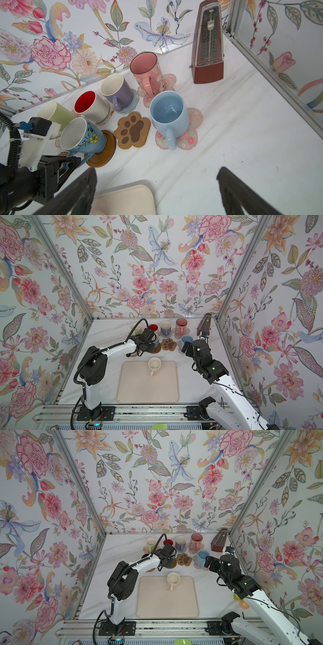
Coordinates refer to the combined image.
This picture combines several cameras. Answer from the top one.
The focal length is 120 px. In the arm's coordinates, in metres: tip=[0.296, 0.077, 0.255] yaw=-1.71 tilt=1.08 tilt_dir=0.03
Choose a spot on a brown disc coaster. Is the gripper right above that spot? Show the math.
Brown disc coaster: pixel (106, 152)
Where the gripper would land: (185, 185)
Gap right in the picture ≈ -0.228 m
Gap up in the picture ≈ 0.085 m
Picture right, in the arm's axes = (cos(yaw), sin(yaw)) = (cos(-1.71), sin(-1.71)) = (-0.139, -0.990)
Picture up, in the arm's axes = (-sin(yaw), cos(yaw)) = (0.990, -0.139)
Move = gap right × picture right + gap up × picture up = -0.228 × (-0.139, -0.990) + 0.085 × (0.990, -0.139) = (0.116, 0.214) m
Goal = tip + move = (0.296, 0.077) + (0.116, 0.214) = (0.412, 0.291) m
Length of the move = √(0.116² + 0.214²) = 0.243 m
Lined up (within 0.02 m)? 0.243 ≥ 0.02, so no
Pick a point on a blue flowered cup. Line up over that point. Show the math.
Blue flowered cup: pixel (83, 137)
Where the gripper would land: (185, 185)
Gap right in the picture ≈ -0.221 m
Gap up in the picture ≈ 0.094 m
Picture right, in the arm's axes = (cos(yaw), sin(yaw)) = (cos(-1.71), sin(-1.71)) = (-0.139, -0.990)
Picture up, in the arm's axes = (-sin(yaw), cos(yaw)) = (0.990, -0.139)
Move = gap right × picture right + gap up × picture up = -0.221 × (-0.139, -0.990) + 0.094 × (0.990, -0.139) = (0.124, 0.206) m
Goal = tip + move = (0.296, 0.077) + (0.124, 0.206) = (0.420, 0.283) m
Length of the move = √(0.124² + 0.206²) = 0.240 m
Lined up before moving (within 0.02 m)? 0.240 ≥ 0.02, so no
